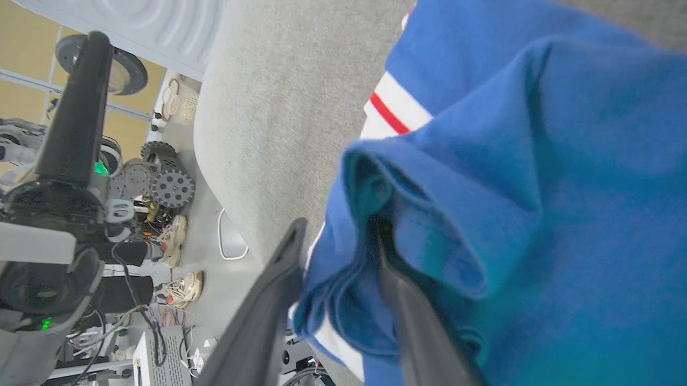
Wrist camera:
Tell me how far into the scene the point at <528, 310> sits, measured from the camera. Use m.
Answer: 0.090
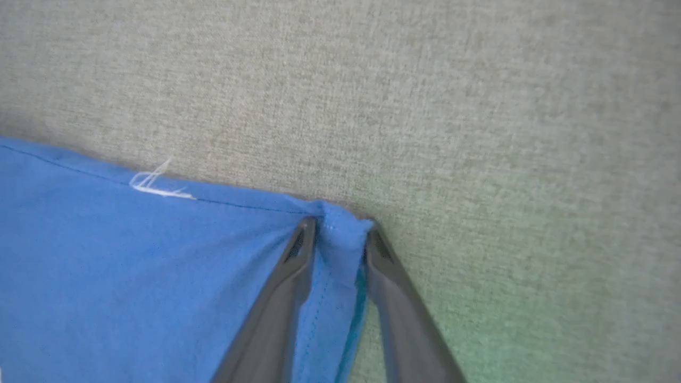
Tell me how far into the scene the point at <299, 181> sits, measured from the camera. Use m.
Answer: 0.097
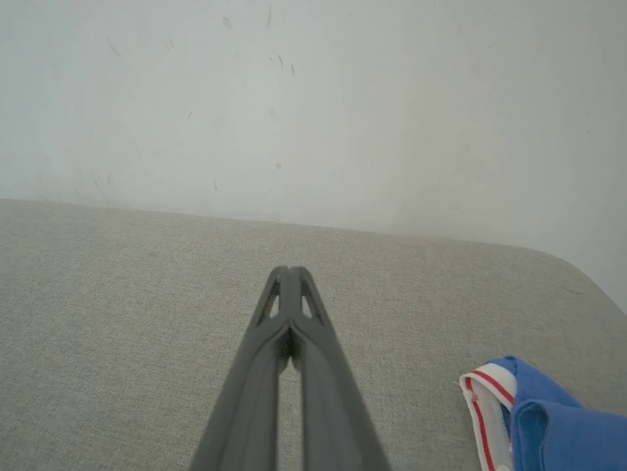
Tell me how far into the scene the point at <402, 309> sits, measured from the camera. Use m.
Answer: 0.316
